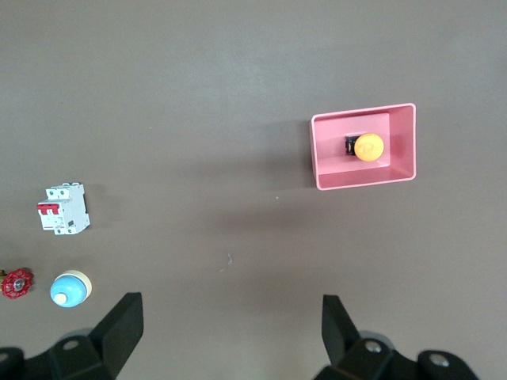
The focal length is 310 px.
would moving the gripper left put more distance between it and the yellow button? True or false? True
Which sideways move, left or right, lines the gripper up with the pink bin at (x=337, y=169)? Right
